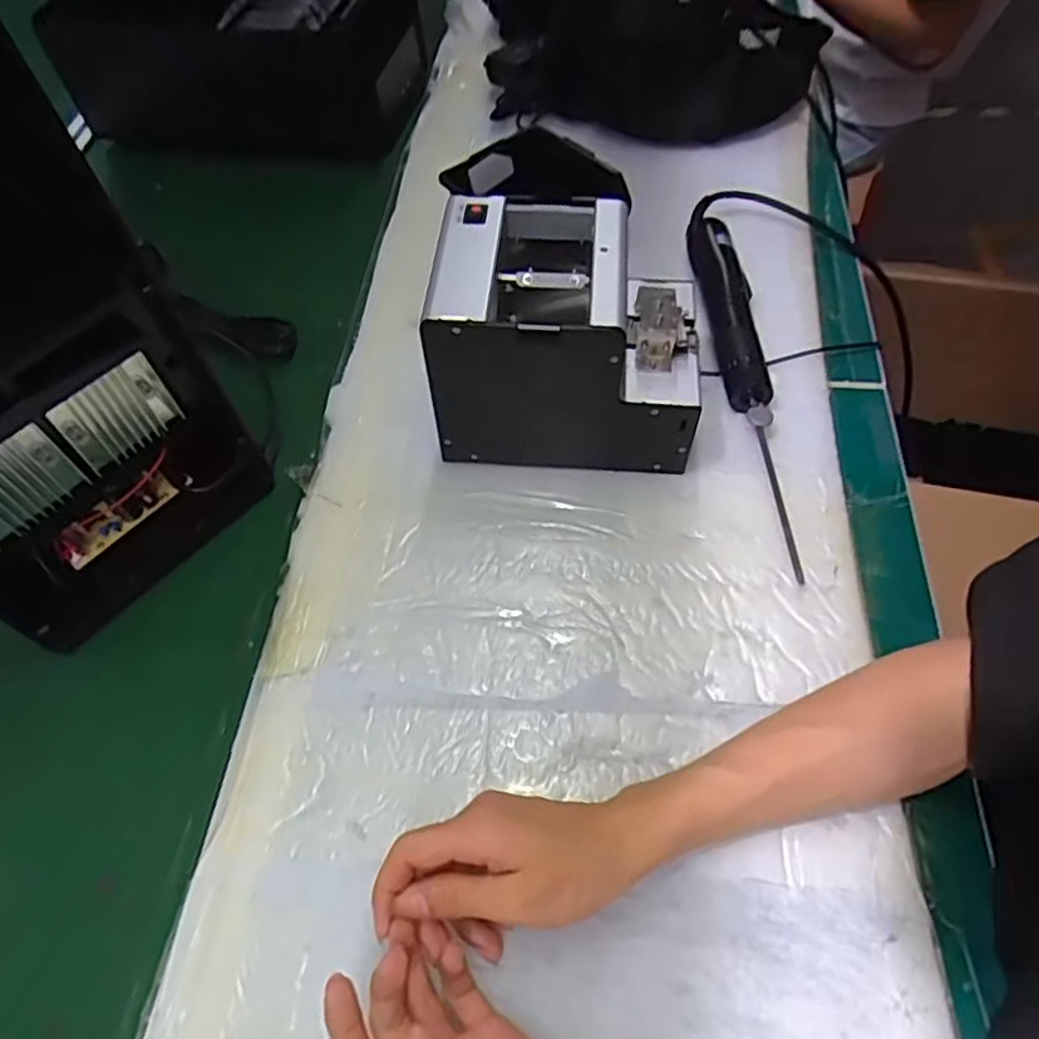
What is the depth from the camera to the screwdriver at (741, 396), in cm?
57.2
